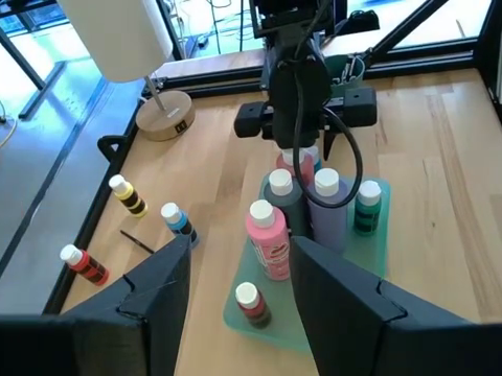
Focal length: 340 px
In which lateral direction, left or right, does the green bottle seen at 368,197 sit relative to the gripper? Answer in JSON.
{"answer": "right"}
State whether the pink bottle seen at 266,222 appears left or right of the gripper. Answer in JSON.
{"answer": "right"}
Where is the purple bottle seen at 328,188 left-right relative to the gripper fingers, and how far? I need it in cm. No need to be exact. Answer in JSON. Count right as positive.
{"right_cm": 13}
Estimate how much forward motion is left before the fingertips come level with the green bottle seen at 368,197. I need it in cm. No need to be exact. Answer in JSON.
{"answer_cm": 31}
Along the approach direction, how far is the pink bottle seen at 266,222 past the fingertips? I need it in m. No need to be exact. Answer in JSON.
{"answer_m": 0.26}
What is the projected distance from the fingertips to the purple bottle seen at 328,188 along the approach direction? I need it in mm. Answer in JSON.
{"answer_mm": 273}
